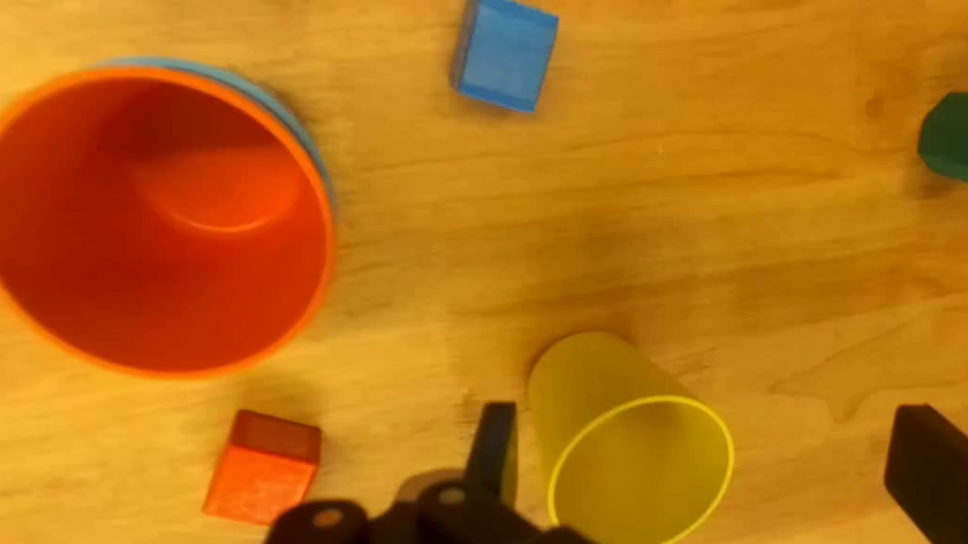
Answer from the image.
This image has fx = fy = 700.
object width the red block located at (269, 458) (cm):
4
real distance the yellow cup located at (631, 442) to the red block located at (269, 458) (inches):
6
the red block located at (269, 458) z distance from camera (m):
0.29
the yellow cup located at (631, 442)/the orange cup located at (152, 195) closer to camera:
orange cup
